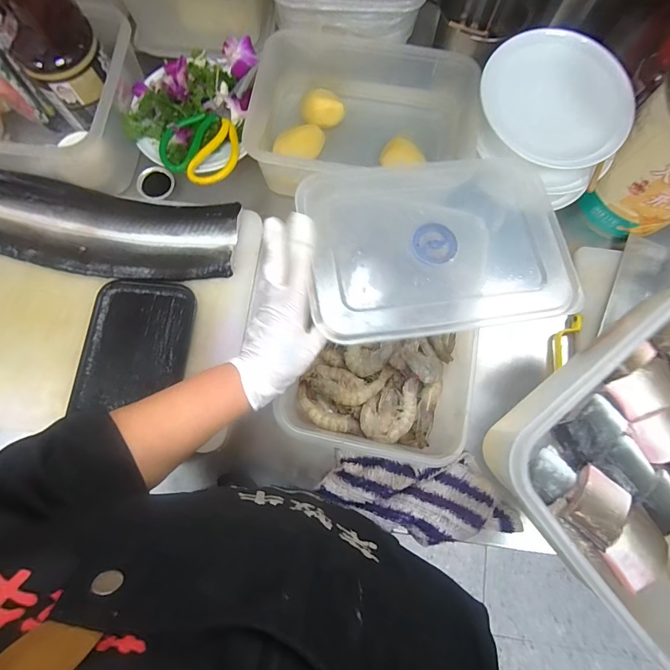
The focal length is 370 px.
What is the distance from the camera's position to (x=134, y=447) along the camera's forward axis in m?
0.300

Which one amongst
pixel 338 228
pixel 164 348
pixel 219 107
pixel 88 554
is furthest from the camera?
pixel 219 107

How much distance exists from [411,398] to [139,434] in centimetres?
30.3

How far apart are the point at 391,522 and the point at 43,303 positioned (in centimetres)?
54.0

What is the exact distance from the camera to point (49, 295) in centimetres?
50.8

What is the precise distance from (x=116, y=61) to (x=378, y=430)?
1.921 ft

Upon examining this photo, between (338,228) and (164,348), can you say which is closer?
(338,228)

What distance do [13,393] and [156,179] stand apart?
359 millimetres

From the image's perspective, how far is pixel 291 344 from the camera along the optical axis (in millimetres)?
365

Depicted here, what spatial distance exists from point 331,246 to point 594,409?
325mm

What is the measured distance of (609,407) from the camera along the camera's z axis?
377mm

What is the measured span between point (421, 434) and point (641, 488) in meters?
0.215

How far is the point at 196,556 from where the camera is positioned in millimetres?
204

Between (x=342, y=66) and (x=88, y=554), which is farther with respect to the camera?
(x=342, y=66)

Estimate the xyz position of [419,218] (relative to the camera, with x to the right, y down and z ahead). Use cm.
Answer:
(9.9, -13.8, 43.6)

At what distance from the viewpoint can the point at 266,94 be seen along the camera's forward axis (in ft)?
1.750

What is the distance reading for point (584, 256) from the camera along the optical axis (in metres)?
0.548

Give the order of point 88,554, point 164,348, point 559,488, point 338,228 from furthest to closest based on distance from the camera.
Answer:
point 164,348 → point 338,228 → point 559,488 → point 88,554

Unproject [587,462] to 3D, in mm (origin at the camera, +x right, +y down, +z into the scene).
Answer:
(253, 128, 371)

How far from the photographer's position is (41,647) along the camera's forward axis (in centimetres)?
14.5

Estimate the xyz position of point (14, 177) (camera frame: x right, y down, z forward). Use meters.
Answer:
(-0.453, -0.223, 0.525)

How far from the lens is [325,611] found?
0.198m

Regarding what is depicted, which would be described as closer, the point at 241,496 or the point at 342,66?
the point at 241,496
